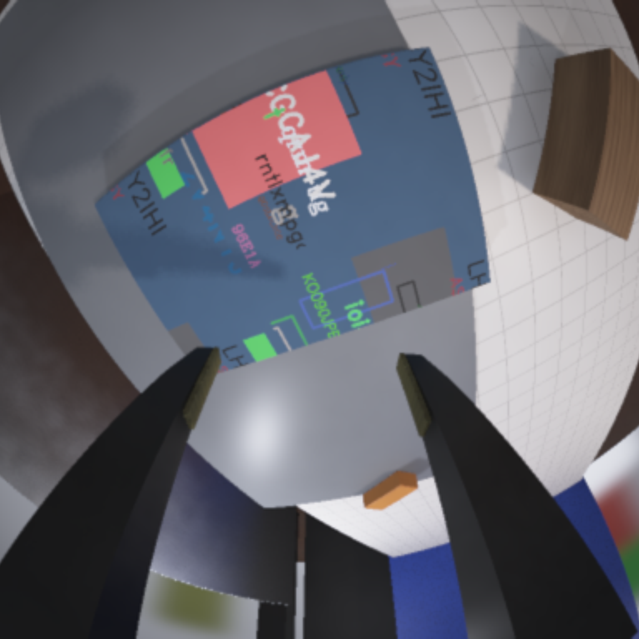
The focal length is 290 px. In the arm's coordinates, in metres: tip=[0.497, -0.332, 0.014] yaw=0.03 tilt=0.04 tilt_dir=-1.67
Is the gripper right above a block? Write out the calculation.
Block: pixel (574, 152)
Going straight down, the gripper lands at: (312, 281)
Offset right in the picture ≈ 0.147 m
Offset up in the picture ≈ 0.102 m
Picture right, in the arm's axes = (cos(yaw), sin(yaw)) = (cos(0.03), sin(0.03)) = (1.000, 0.030)
Picture up, in the arm's axes = (-sin(yaw), cos(yaw)) = (-0.030, 1.000)
Move = offset right × picture right + offset up × picture up = 0.147 × (1.000, 0.030) + 0.102 × (-0.030, 1.000) = (0.144, 0.106) m
Target = tip + move = (0.497, -0.332) + (0.144, 0.106) = (0.641, -0.226) m
Length of the move = √(0.144² + 0.106²) = 0.179 m
Lined up (within 0.02 m)? 0.179 ≥ 0.02, so no
